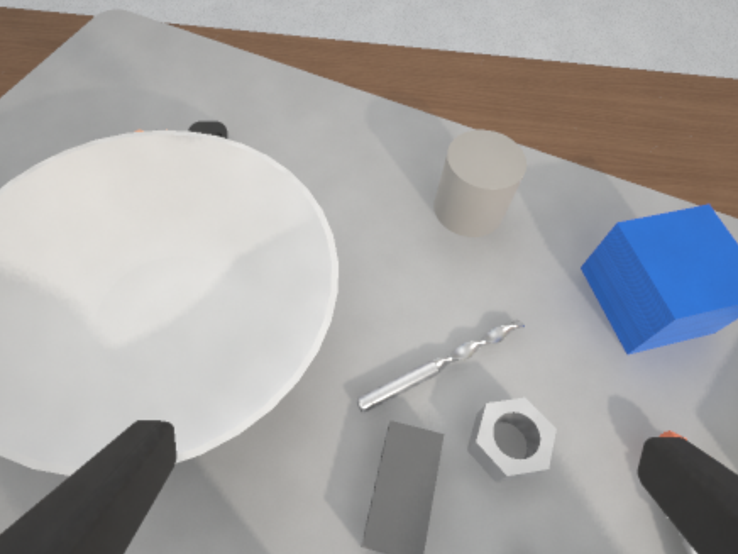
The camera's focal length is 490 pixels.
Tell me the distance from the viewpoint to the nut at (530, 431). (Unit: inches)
8.6 in
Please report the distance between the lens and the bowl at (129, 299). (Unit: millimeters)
248 mm
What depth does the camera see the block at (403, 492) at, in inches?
7.7 in
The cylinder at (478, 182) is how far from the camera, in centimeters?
25.5 cm
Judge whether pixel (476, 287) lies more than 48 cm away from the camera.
No
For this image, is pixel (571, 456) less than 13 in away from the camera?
Yes
